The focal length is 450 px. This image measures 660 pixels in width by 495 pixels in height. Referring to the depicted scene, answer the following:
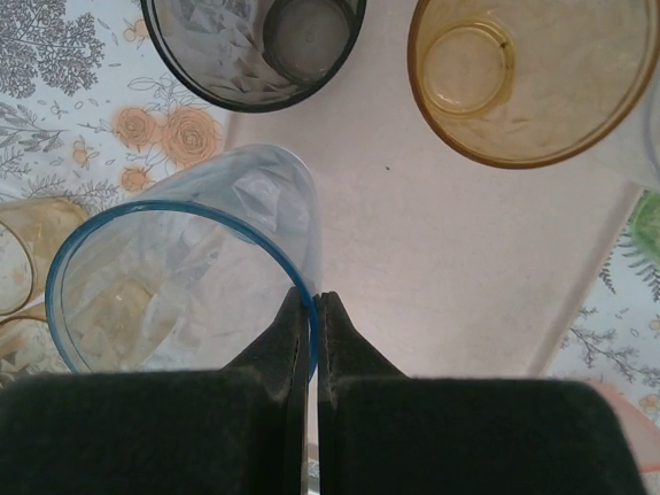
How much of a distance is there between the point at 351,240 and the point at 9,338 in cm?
24.7

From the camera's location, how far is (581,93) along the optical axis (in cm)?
18.1

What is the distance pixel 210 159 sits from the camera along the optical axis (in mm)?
324

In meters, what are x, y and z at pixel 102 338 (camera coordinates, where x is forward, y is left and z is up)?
(0.154, 0.078, -0.031)

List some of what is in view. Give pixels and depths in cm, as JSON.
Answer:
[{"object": "pale-blue tumbler", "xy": [184, 279], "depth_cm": 18.8}, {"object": "amber tumbler", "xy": [538, 61], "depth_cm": 27.5}, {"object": "smoky grey tumbler", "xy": [254, 31], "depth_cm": 28.5}]

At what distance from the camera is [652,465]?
25.4cm

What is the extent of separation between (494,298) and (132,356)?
0.254 m

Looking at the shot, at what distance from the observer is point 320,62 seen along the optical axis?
0.289 meters

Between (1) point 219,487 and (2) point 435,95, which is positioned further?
(2) point 435,95

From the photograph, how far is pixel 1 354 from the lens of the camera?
11.87 inches

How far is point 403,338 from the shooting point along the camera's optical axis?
348mm

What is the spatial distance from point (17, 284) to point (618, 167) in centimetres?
41.6

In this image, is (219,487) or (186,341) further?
(186,341)

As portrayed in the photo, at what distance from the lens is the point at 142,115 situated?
32.0cm

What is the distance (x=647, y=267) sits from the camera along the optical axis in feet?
1.030

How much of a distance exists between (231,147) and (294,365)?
0.846 ft

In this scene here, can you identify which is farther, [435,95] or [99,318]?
[435,95]

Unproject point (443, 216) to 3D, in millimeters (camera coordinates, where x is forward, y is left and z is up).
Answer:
(315, -79, 22)
